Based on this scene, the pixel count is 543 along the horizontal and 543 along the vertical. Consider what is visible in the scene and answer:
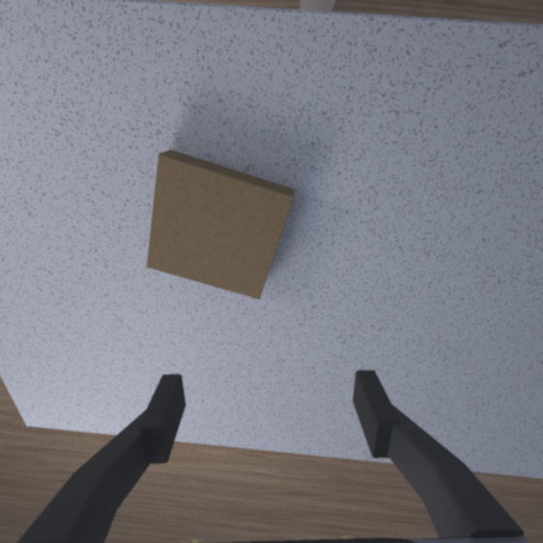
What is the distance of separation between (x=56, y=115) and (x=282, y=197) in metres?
0.239

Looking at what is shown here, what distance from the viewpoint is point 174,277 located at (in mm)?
383

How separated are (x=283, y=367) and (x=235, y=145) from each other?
1.008 ft

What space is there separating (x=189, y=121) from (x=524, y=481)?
2792 millimetres

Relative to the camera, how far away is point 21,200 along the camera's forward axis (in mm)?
346

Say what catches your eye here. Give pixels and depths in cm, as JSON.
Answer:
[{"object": "box", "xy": [215, 223], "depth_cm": 30.9}]

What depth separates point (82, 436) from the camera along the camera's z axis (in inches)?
79.76

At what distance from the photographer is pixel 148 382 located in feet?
1.575

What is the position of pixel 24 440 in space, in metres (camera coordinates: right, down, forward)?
(-1.703, 1.167, 2.094)

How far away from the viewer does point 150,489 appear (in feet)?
7.541

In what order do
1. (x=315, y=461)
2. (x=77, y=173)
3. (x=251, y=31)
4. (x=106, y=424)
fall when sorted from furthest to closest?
(x=315, y=461) > (x=106, y=424) > (x=77, y=173) > (x=251, y=31)

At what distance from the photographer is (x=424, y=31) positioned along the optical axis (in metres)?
0.251

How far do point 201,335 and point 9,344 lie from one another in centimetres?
30.2

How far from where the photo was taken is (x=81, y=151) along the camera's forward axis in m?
0.316

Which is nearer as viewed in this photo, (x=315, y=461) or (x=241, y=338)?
(x=241, y=338)

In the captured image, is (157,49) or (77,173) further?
(77,173)

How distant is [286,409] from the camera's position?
19.27 inches

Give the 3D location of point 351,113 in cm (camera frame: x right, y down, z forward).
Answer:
(7.5, -14.7, 28.3)
